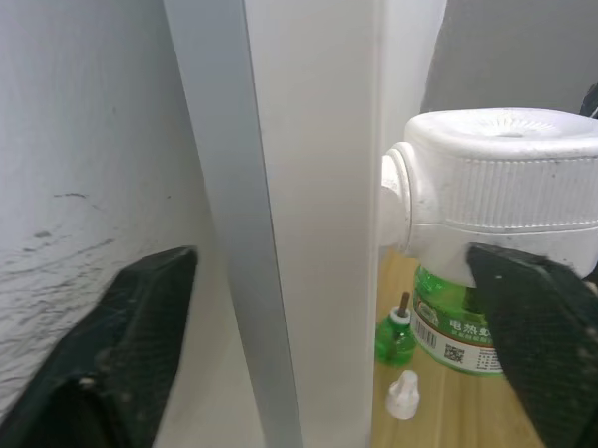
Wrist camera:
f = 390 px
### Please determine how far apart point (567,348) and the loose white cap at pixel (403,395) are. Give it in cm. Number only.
21.9

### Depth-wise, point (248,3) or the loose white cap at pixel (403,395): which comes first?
point (248,3)

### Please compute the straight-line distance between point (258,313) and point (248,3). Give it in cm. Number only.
6.8

